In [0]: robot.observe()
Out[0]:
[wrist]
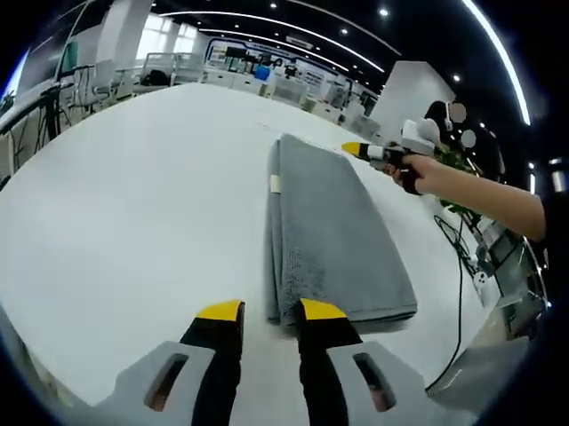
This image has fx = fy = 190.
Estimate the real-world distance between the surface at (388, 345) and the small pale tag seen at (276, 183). 247 millimetres
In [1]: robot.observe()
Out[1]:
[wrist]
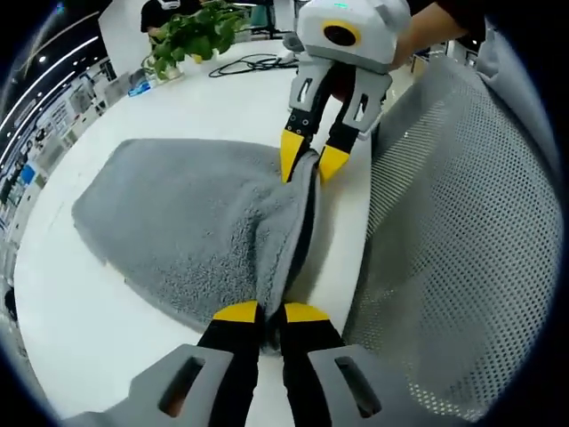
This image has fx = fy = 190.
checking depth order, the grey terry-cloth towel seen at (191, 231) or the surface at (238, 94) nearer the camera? The grey terry-cloth towel seen at (191, 231)
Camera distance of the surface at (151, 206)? 161 millimetres
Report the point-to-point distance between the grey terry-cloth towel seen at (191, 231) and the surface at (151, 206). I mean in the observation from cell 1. 65 millimetres
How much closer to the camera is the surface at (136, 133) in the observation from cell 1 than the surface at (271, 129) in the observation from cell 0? 169 millimetres
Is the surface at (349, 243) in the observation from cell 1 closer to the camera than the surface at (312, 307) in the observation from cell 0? No
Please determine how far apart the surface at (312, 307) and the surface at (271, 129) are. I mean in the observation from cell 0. 455 millimetres
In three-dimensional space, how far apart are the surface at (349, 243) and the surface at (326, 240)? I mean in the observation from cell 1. 20 millimetres
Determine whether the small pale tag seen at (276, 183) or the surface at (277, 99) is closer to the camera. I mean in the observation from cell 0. The small pale tag seen at (276, 183)
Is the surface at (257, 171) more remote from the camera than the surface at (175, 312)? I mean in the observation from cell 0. Yes
